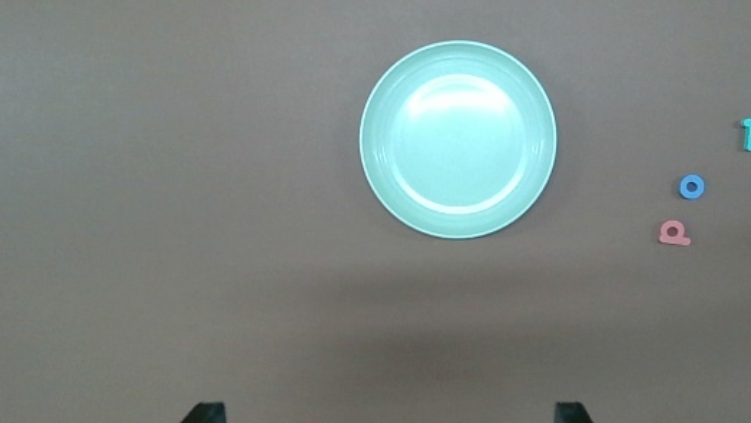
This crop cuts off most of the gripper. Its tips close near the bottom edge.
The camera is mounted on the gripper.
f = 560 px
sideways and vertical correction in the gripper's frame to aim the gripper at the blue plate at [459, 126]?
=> The gripper should go 4.3cm to the right and 10.5cm up.
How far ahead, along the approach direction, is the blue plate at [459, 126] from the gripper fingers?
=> 41.8cm.
